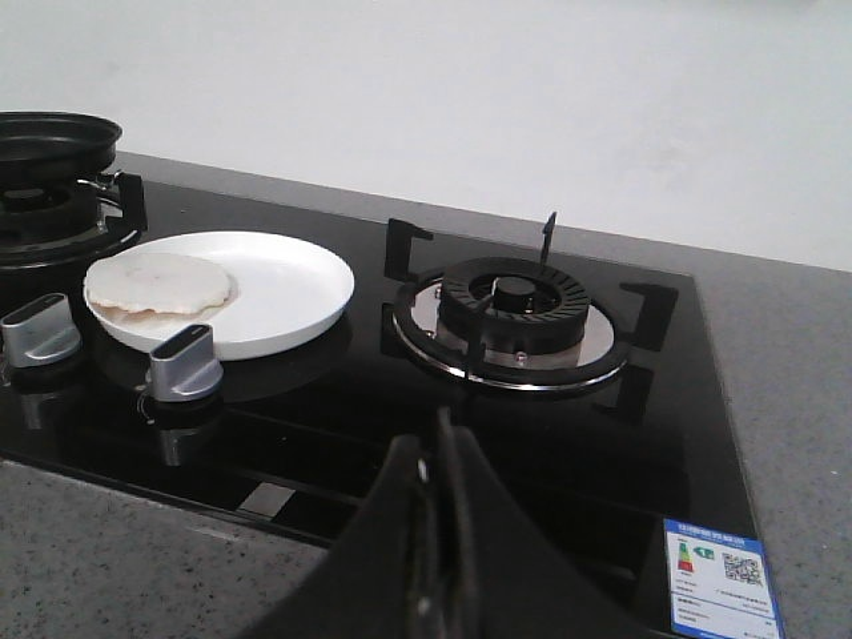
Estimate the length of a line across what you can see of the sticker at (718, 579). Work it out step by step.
Physical size ≈ 4.8 cm
Opposite edges: (667, 579), (770, 579)
Size in the image = 770 - 667 = 103 px
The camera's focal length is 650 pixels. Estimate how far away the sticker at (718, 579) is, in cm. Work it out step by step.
Depth = focal length * physical size / size in the image = 650 * 4.8 / 103 = 30.3 cm
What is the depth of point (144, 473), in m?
0.331
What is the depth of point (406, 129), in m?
0.737
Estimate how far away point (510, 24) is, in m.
0.660
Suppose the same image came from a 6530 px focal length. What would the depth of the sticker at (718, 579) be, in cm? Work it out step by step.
Depth = focal length * physical size / size in the image = 6530 * 4.8 / 103 = 304.3 cm
